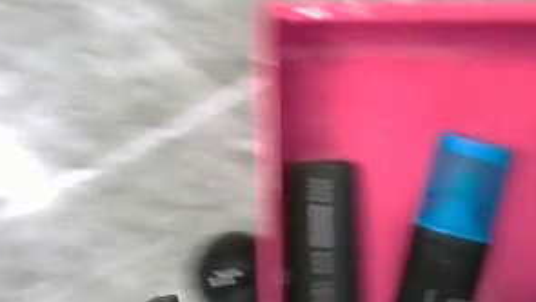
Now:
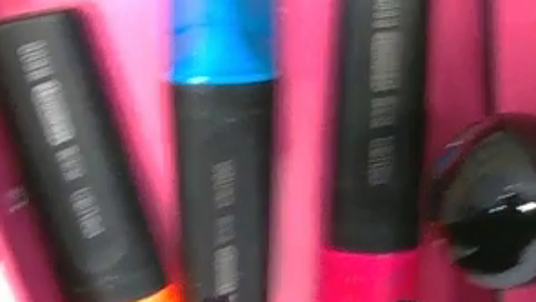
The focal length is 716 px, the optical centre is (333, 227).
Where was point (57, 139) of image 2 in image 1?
[315, 243]
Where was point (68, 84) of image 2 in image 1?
[337, 211]
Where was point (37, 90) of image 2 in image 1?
[311, 207]
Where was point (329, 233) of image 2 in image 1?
out of view
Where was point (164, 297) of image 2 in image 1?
out of view
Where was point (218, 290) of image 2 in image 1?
out of view
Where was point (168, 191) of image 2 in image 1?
out of view
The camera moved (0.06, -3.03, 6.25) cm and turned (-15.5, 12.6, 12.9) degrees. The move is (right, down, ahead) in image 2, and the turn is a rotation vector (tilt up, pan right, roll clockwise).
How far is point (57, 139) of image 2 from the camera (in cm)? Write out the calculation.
In image 1: (315, 243)
Lens distortion: small
With the camera's turn undone = (315, 243) rotated by (15.5, -12.6, -12.9) degrees = (133, 66)
Parallax in x = 133 - 57 = 76 px
Pixels from centre = 133 - 333 = -200 px
Depth = (focal length * move right - pixels from centre * move ahead) / parallax = (716 * 0.06 - (-200) * 6.25) / 76 = (42.96 - (-1250)) / 76 = 1292.96 / 76 = 17.0 cm
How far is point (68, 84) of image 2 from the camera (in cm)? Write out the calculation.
In image 1: (337, 211)
Lens distortion: small
With the camera's turn undone = (337, 211) rotated by (15.5, -12.6, -12.9) degrees = (147, 27)
Parallax in x = 147 - 68 = 79 px
Pixels from centre = 147 - 333 = -186 px
Depth = (focal length * move right - pixels from centre * move ahead) / parallax = (716 * 0.06 - (-186) * 6.25) / 79 = (42.96 - (-1162.5)) / 79 = 1205.46 / 79 = 15.3 cm
